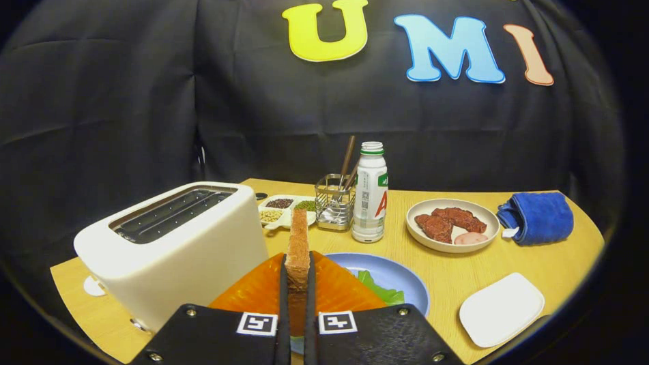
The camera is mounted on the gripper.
**What's the camera's distance to the white toaster @ column 175, row 242? In meters, please. Just the number.**
0.136

**Measure how far the spot at column 378, row 155 and the bottle @ column 370, row 195 are from each other. In meters, please. Just the number.**
0.077

**Of the blue plate @ column 404, row 280 and the bottle @ column 370, row 195, which lies nearer to the camera?**
blue plate

**Between the spot at column 183, row 147 and the spot at column 394, row 42, which is at greater depth?**
spot at column 183, row 147

